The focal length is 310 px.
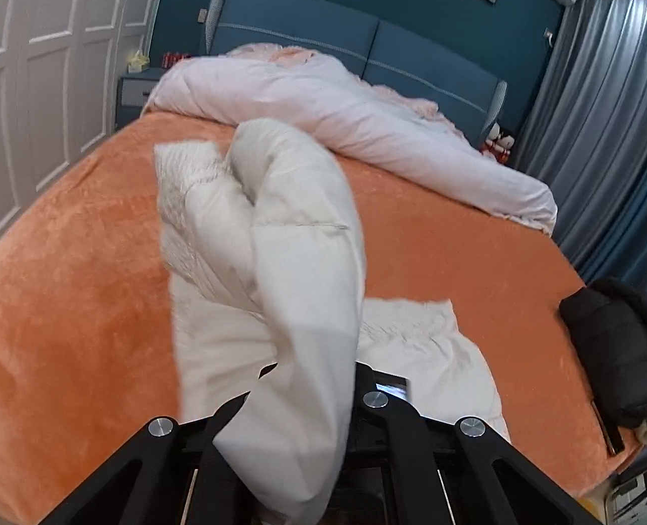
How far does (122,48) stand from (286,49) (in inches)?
38.83

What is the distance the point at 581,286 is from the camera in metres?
0.93

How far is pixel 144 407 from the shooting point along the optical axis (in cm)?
26.7

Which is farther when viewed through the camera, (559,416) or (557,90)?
(557,90)

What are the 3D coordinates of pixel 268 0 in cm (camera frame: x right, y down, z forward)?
(-30.3, -146.9, 126.7)

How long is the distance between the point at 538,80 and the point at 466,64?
717 mm

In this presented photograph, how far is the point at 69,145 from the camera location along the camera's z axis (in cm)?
107.3

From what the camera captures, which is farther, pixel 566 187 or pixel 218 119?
pixel 566 187

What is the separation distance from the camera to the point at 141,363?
30.2 cm

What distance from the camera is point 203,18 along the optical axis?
1370 mm

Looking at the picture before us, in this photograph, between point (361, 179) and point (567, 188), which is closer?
point (361, 179)

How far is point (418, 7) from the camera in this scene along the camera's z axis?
137.1 cm

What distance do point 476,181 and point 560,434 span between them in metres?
0.87

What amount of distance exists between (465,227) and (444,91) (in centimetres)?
124.6

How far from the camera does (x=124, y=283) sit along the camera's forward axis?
37.1cm

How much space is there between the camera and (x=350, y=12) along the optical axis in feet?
4.45

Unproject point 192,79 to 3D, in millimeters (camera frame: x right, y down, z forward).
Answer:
(-426, -601, 831)
